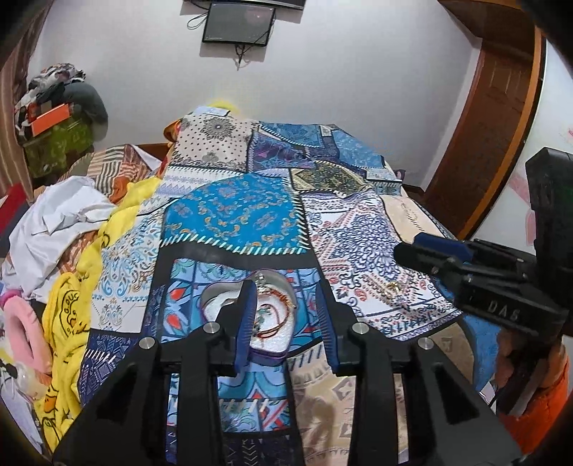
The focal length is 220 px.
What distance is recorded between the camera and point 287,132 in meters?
0.78

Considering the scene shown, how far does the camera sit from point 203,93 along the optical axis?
1163 millimetres

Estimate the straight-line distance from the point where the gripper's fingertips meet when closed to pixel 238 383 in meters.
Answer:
0.12

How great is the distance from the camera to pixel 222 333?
2.94 inches

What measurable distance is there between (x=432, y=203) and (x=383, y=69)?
140.6 centimetres

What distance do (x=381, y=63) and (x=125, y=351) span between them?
1926mm

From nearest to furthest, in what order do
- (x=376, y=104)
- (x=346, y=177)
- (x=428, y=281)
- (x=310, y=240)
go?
(x=428, y=281), (x=310, y=240), (x=346, y=177), (x=376, y=104)

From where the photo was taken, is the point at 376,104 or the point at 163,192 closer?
the point at 163,192

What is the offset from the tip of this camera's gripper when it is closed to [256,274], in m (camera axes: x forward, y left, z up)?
(0.104, 0.033, -0.012)

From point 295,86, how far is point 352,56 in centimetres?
48.7

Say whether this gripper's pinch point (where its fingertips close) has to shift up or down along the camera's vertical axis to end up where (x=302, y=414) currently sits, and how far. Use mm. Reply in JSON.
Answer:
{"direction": "down", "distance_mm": 118}

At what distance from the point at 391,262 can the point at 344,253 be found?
0.07 meters

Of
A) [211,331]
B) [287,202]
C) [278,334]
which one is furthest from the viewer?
[287,202]

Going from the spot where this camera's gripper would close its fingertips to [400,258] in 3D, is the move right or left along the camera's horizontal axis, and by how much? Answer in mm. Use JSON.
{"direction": "right", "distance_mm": 85}

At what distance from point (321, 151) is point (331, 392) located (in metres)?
0.76

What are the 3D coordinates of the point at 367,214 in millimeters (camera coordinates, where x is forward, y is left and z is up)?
(350, -133, 28)

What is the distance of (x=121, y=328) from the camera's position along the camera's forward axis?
0.639ft

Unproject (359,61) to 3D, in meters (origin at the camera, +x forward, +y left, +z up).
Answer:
(1.161, -0.509, 1.203)

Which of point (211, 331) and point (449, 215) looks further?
point (449, 215)

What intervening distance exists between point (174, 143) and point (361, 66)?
4.621 feet

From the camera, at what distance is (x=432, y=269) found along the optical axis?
12.3 centimetres

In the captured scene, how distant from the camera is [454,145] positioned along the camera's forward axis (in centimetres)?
155.9

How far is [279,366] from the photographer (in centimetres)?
18.6

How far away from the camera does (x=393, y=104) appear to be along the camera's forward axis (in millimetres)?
1426

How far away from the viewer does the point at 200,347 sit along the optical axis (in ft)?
0.22

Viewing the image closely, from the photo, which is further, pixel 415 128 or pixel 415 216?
pixel 415 128

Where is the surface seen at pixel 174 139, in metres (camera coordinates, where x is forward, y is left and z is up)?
(0.616, 0.375, 0.302)
